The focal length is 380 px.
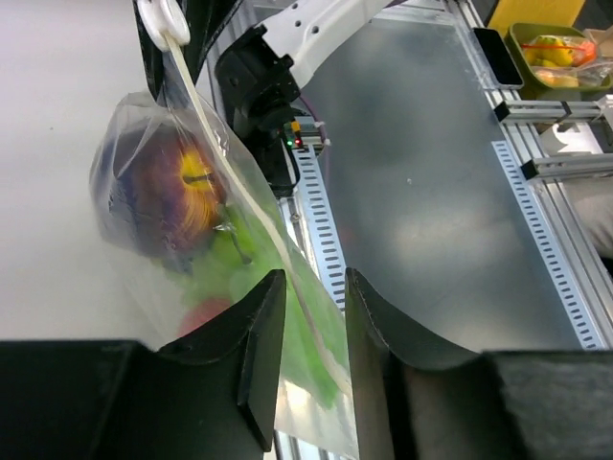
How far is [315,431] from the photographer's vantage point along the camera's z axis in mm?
404

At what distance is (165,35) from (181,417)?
0.12 m

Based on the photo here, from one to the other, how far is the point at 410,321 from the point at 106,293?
0.39 m

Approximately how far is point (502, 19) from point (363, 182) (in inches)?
46.08

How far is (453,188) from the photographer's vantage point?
600 mm

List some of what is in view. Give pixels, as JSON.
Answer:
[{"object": "zip strip", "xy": [277, 239]}]

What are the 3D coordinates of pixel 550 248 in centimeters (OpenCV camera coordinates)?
(39.4, 3.0, 61.2)

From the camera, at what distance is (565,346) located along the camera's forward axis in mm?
544

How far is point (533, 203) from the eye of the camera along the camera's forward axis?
0.64 m

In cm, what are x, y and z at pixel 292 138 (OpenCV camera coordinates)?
(-2.7, -13.2, 53.8)

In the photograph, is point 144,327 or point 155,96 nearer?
point 155,96

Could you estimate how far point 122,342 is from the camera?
3.5 centimetres

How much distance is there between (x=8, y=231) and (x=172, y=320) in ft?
0.64

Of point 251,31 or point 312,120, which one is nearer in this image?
point 251,31

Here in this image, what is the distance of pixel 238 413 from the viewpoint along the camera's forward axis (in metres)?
0.07

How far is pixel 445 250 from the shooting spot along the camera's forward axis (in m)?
0.55

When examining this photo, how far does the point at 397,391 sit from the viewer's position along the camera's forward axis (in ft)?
0.18

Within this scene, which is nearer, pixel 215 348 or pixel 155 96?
pixel 215 348
